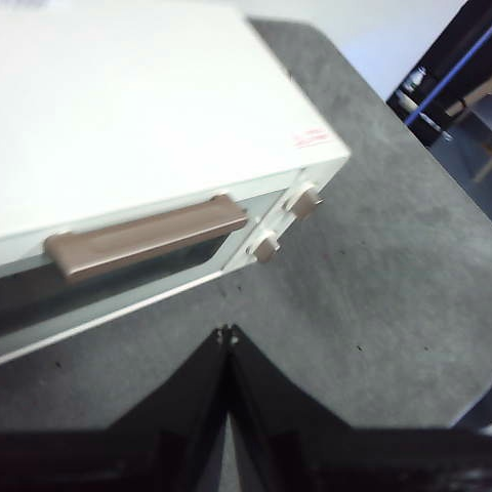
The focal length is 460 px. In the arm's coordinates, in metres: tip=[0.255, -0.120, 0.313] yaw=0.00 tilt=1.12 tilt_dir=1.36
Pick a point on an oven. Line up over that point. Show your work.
Oven: pixel (96, 153)
Where the gripper would land: (130, 471)
Gap right in the picture: about -0.049 m
Gap up in the picture: about 0.174 m
Picture right, in the arm's axes = (cos(yaw), sin(yaw)) = (cos(0.00), sin(0.00)) = (1.000, 0.000)
Picture up, in the arm's axes = (-sin(yaw), cos(yaw)) = (0.000, 1.000)
Move = gap right * picture right + gap up * picture up = -0.049 * (1.000, 0.000) + 0.174 * (0.000, 1.000) = (-0.049, 0.174) m
Goal = tip + move = (0.255, -0.120) + (-0.049, 0.174) = (0.206, 0.054) m
Distance to move = sqrt((-0.049)^2 + 0.174^2) = 0.181 m
Lined up already (within 0.02 m)? 0.181 >= 0.02, so no
